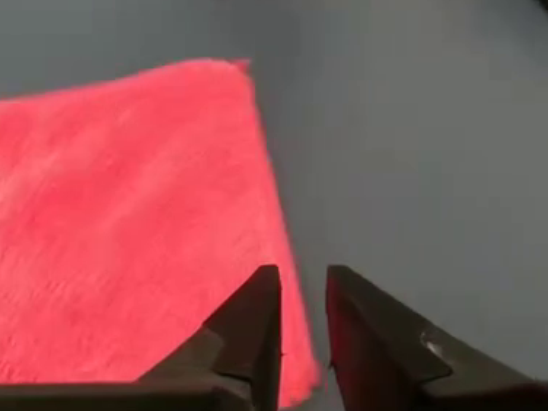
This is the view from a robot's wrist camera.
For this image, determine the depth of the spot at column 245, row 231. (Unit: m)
about 0.191 metres
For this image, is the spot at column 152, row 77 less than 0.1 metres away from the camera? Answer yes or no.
no
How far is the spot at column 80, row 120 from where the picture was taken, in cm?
about 21.4 centimetres
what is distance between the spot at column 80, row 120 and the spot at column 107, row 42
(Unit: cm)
about 5.7 centimetres
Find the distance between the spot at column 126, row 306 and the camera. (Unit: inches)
about 6.9 inches
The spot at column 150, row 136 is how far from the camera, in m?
about 0.212 metres
